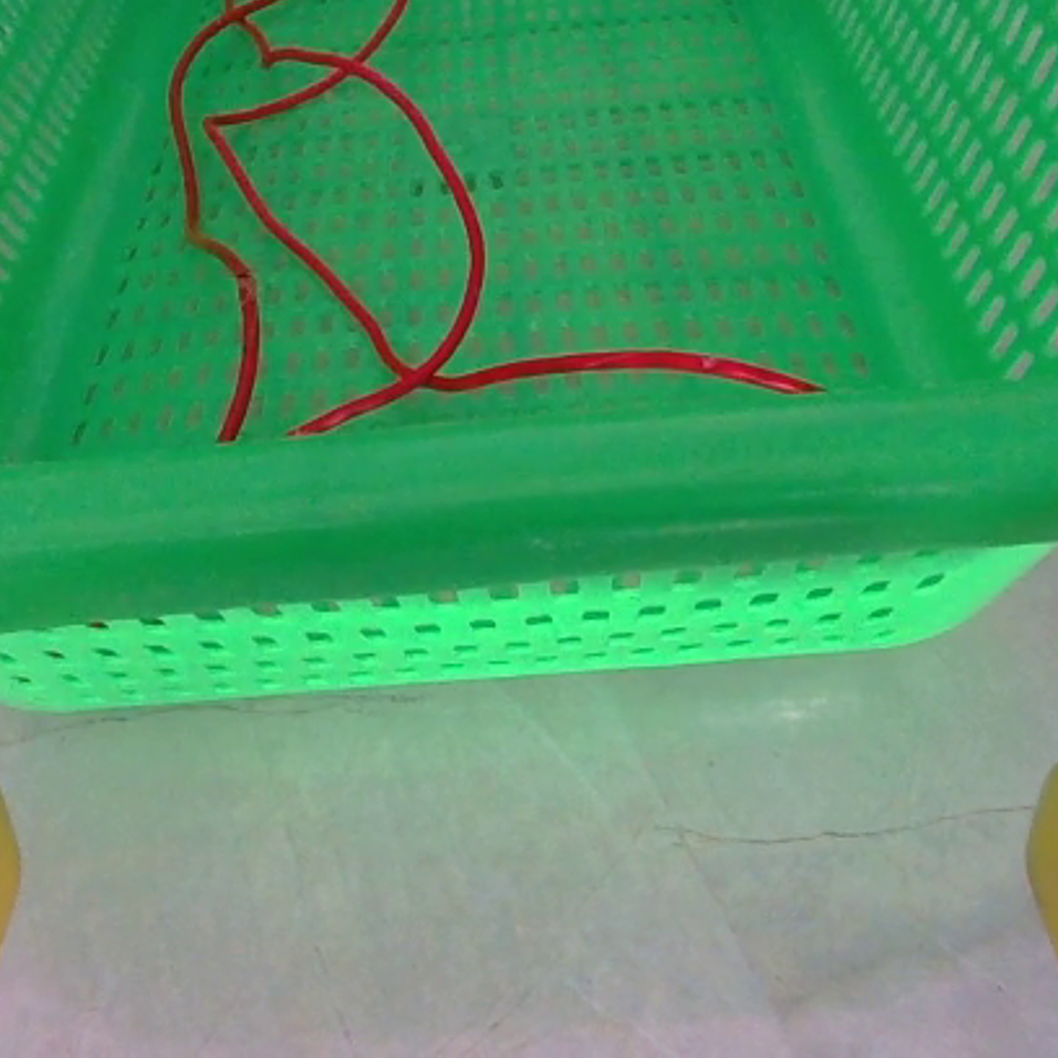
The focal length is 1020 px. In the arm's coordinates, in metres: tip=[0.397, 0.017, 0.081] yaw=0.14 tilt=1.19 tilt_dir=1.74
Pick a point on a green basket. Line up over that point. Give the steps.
Green basket: at (991, 169)
Spot straight below the gripper: (552, 1007)
Error right in the image ≈ 0.091 m
Error up in the image ≈ 0.134 m
Image right, in the arm's axes = (cos(yaw), sin(yaw)) = (cos(0.14), sin(0.14)) = (0.990, 0.140)
Image up, in the arm's axes = (-sin(yaw), cos(yaw)) = (-0.140, 0.990)
Move = error right * image right + error up * image up = 0.091 * (0.990, 0.140) + 0.134 * (-0.140, 0.990) = (0.071, 0.145) m
New position = tip + move = (0.397, 0.017) + (0.071, 0.145) = (0.468, 0.162) m
Distance to move = sqrt(0.071^2 + 0.145^2) = 0.161 m
Lined up before moving (within 0.02 m)? 0.161 >= 0.02, so no
